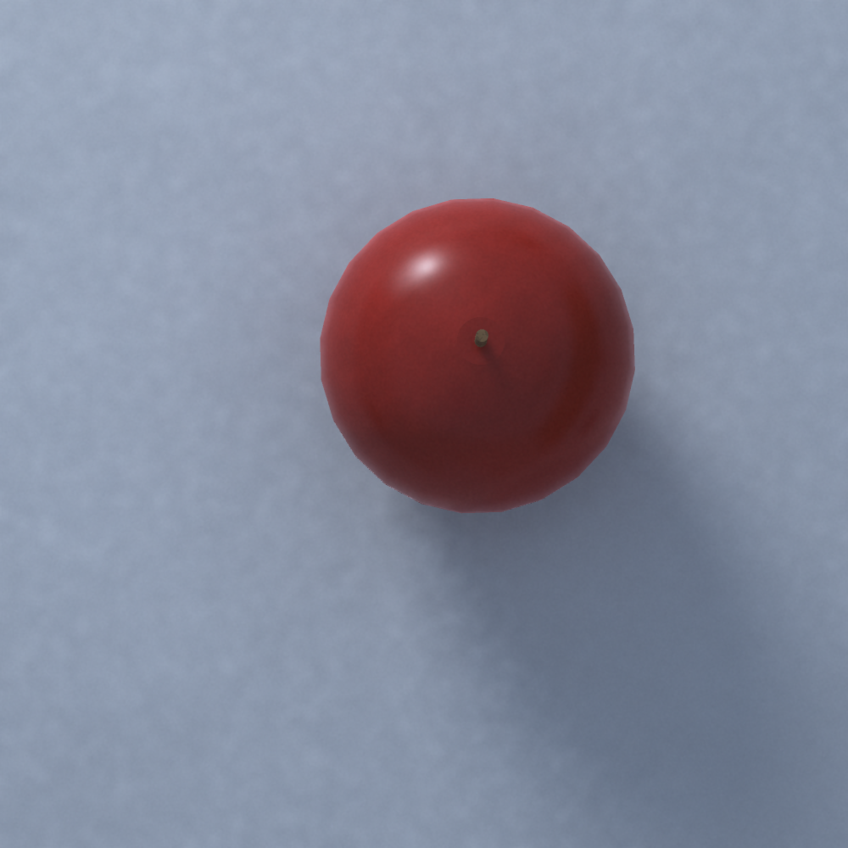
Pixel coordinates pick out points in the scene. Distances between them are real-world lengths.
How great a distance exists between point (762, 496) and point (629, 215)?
7.1 cm

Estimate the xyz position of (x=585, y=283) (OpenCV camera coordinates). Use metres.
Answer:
(0.033, -0.029, 0.508)

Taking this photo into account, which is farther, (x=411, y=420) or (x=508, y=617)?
(x=508, y=617)

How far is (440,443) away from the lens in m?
0.502

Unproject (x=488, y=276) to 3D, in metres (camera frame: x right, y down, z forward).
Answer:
(0.013, -0.030, 0.500)

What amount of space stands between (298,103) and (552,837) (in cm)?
17.6

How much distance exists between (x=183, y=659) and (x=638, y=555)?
10.5cm

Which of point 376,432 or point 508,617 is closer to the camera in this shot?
point 376,432

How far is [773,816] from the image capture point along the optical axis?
21.75 inches

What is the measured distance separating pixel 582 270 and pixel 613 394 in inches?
1.06

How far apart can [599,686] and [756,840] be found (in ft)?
0.161

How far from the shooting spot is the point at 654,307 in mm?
561

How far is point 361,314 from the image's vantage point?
507mm

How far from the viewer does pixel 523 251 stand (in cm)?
50.4

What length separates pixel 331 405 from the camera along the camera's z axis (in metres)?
0.521

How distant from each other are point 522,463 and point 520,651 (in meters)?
0.066

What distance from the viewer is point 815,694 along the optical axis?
0.554 meters

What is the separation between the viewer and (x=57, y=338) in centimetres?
56.0

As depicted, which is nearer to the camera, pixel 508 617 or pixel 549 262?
pixel 549 262

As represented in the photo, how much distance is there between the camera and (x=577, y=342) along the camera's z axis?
50.3cm

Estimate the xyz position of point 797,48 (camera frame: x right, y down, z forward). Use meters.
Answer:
(0.086, -0.086, 0.565)
